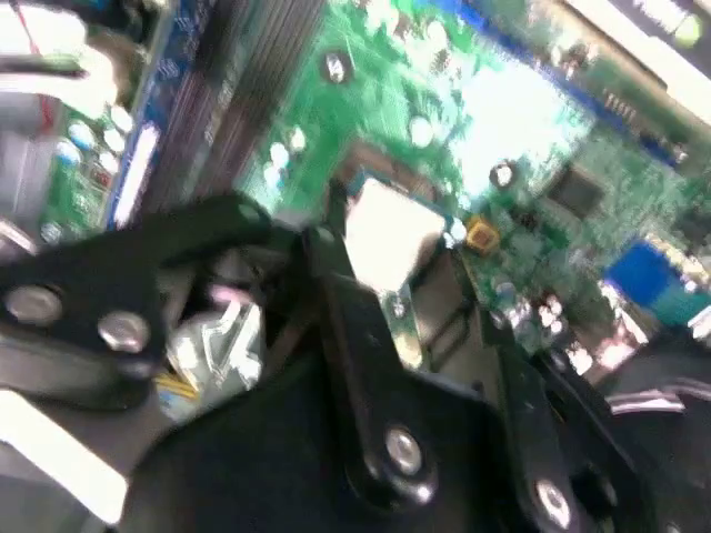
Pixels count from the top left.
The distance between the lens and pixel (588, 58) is 9.7 centimetres.
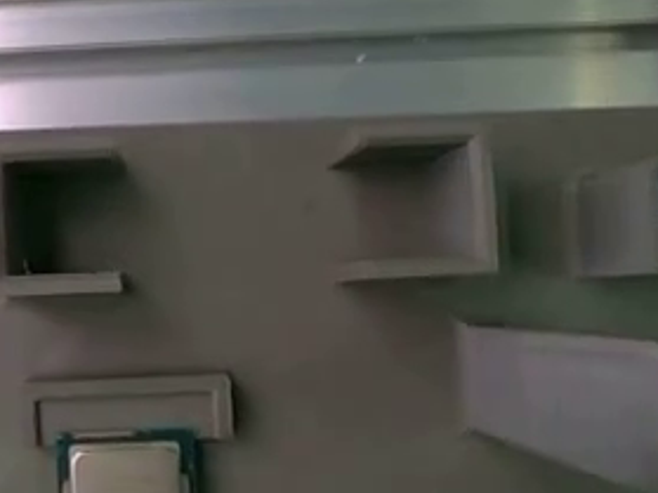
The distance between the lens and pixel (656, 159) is 25.0 centimetres.
